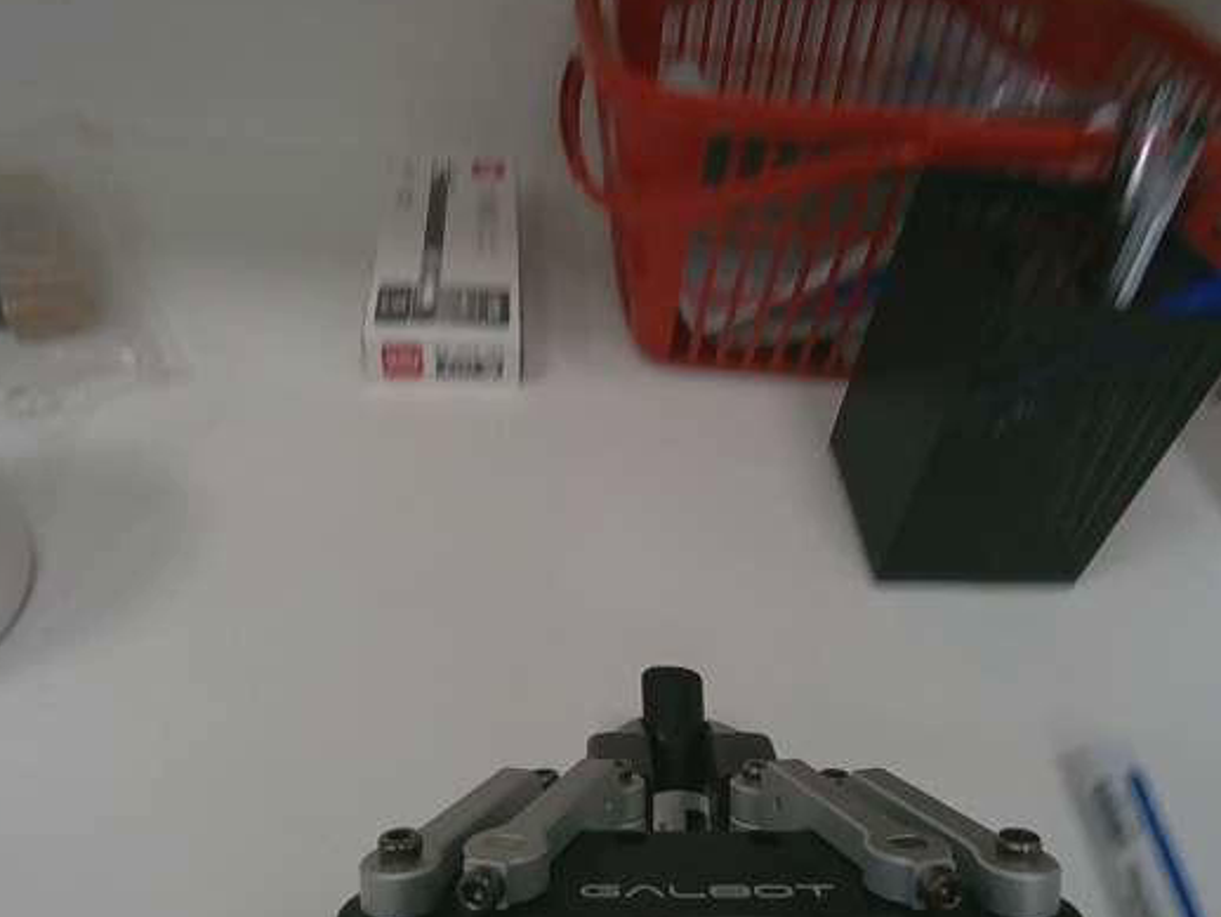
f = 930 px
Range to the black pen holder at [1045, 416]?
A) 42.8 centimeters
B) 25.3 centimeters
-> B) 25.3 centimeters
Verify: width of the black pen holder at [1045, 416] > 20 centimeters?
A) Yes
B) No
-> B) No
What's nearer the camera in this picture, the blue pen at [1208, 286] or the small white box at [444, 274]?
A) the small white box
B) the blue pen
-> B) the blue pen
